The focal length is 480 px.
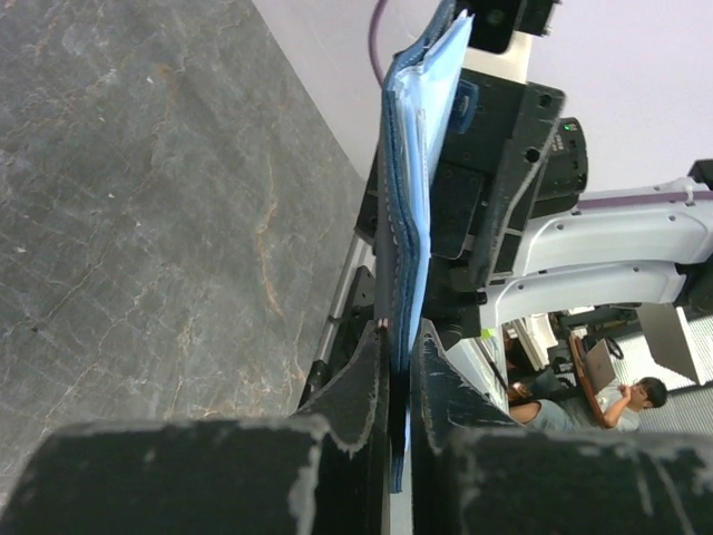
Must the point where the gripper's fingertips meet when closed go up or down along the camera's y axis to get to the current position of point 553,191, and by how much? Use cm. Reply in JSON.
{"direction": "up", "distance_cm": 7.4}

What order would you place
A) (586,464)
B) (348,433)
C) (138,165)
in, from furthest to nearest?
1. (138,165)
2. (348,433)
3. (586,464)

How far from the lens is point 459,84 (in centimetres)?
25.2

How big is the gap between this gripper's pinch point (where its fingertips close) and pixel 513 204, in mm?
105

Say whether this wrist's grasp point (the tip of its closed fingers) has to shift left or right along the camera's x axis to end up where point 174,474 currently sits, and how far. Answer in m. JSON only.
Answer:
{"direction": "left", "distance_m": 0.027}

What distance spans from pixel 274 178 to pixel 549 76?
0.40 m

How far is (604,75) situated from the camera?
0.61 m

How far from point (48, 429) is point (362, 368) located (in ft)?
0.71

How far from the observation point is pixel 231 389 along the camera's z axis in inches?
14.14

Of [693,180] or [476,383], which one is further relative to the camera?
[476,383]

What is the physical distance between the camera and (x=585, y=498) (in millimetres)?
30

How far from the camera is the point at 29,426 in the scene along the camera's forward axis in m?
0.24

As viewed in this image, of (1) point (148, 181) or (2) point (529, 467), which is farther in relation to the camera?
(1) point (148, 181)

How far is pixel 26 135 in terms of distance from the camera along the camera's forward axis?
29.3cm

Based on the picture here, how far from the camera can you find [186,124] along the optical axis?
418 mm

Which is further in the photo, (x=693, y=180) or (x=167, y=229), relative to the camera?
(x=693, y=180)

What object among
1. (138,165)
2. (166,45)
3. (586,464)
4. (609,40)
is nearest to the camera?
(586,464)

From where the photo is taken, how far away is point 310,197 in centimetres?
56.6

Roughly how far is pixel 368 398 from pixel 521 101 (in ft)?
0.69

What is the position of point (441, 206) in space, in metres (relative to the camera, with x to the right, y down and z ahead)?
(0.048, -0.034, 0.265)

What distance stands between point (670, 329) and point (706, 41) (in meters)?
0.64

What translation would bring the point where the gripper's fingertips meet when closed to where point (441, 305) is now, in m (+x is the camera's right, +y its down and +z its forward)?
(0.067, 0.017, 0.301)

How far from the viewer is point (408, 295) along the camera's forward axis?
11.1cm

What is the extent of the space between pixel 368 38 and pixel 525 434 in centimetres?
68.4

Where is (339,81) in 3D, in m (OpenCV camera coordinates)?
(-0.022, -0.260, 0.681)

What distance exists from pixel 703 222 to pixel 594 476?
1.417 feet

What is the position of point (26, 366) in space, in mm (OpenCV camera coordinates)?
(-160, 48, 251)
